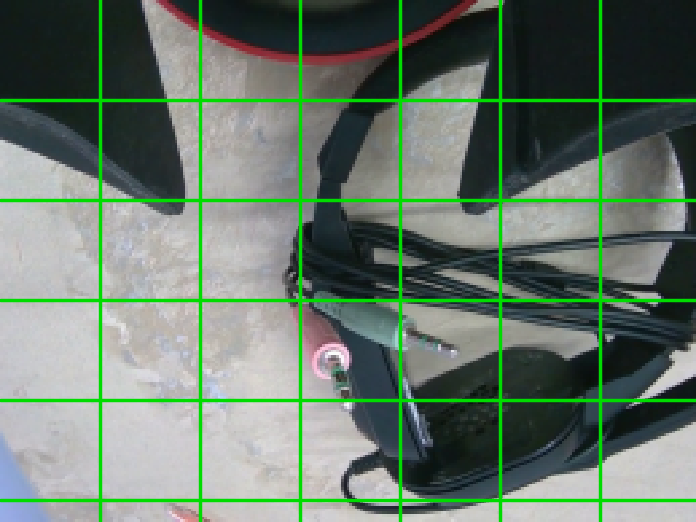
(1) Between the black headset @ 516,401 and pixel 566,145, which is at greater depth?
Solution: the black headset @ 516,401
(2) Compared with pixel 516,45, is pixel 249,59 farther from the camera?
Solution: yes
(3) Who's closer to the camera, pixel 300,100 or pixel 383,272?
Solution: pixel 383,272
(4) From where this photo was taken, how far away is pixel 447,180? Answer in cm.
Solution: 20.3 centimetres
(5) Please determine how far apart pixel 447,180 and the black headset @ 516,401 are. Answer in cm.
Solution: 9.6 centimetres
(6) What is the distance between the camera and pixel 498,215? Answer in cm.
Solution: 20.9 centimetres
